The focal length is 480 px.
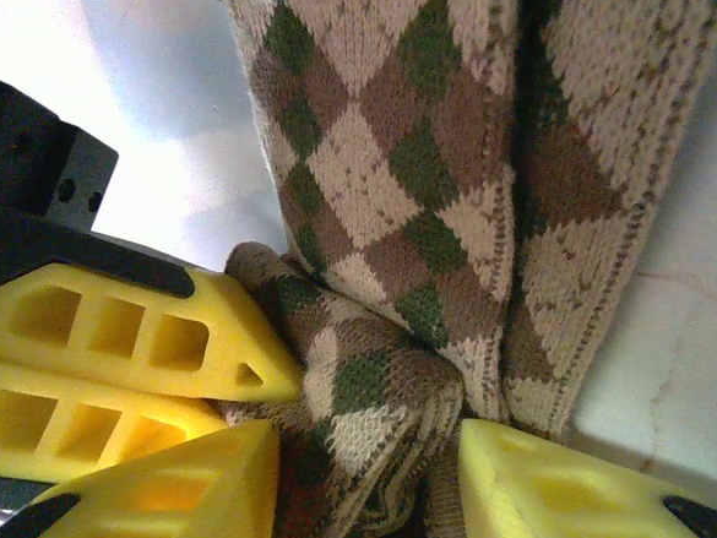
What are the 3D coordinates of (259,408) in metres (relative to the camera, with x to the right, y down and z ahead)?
(-0.021, 0.029, 0.101)

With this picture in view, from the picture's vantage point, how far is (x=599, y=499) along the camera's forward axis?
0.220 ft

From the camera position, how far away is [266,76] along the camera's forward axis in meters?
0.106

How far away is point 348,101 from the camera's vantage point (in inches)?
3.42

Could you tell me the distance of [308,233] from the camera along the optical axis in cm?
11.5

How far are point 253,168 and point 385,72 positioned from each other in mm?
75

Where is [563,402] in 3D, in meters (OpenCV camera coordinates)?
(0.034, 0.022, 0.079)

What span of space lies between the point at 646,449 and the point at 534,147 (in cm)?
5.3

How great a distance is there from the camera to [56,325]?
0.306 feet

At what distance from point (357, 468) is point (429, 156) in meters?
0.052

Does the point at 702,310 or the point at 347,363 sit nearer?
the point at 702,310

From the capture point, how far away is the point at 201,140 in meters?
0.163

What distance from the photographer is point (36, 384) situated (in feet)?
0.290

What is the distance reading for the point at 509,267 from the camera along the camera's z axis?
7.3cm

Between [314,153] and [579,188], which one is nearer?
[579,188]

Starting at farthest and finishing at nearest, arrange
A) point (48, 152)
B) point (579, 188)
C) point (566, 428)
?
point (48, 152), point (566, 428), point (579, 188)

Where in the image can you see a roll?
(378,384)

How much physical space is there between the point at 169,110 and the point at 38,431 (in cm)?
12.2
